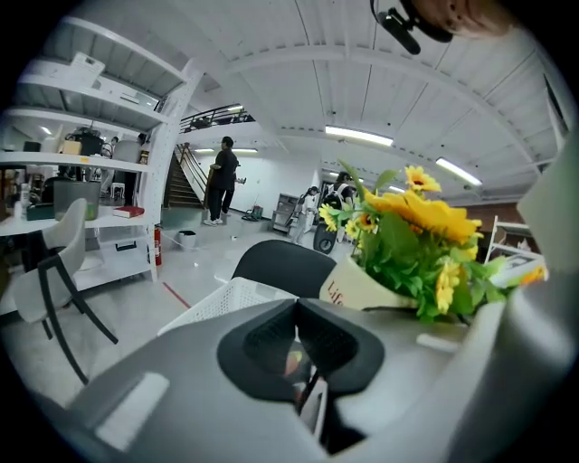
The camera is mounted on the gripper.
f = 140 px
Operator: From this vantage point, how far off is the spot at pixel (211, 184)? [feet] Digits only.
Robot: 6.8
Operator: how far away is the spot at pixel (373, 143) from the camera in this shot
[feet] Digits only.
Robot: 8.1
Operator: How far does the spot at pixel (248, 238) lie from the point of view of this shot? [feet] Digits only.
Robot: 10.2
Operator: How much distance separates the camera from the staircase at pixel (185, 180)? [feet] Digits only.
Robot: 12.2
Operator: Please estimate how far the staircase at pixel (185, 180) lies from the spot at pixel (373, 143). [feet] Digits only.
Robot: 18.2
